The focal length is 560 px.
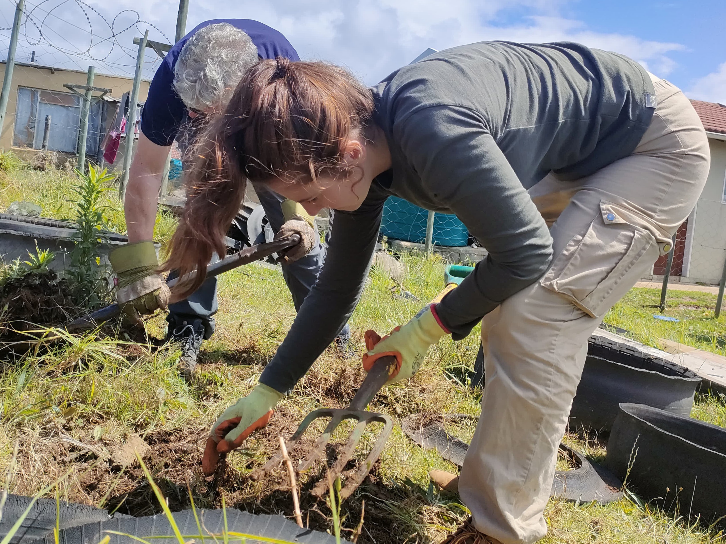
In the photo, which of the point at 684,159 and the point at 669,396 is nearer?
the point at 684,159

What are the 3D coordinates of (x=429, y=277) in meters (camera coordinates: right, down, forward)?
(0.60, 0.05, 5.09)

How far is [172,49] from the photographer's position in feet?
7.66

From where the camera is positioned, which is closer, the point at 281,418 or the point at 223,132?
the point at 223,132

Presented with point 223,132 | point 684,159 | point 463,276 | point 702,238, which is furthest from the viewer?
point 702,238

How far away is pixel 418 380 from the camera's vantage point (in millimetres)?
2617

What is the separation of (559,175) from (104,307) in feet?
6.15

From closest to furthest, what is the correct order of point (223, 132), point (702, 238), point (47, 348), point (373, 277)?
point (223, 132), point (47, 348), point (373, 277), point (702, 238)

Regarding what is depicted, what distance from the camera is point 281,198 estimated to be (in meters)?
2.71

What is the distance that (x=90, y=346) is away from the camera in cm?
210

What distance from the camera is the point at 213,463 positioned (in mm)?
1573

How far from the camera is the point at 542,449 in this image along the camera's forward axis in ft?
4.32

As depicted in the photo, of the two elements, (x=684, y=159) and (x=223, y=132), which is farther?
(x=684, y=159)

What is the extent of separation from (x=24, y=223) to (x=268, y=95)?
2.42 meters

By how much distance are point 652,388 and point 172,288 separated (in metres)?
1.94

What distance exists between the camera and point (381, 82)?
55.4 inches

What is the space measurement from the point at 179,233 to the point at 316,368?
133cm

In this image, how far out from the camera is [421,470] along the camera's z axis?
1.88 meters

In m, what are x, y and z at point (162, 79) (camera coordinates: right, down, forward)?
(-0.79, -0.76, 2.22)

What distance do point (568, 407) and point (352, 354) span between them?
1569mm

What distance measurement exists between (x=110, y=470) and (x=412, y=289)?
339 cm

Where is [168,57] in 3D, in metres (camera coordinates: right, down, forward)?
(-0.79, -0.88, 2.29)

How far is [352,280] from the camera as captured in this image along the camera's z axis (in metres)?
1.73
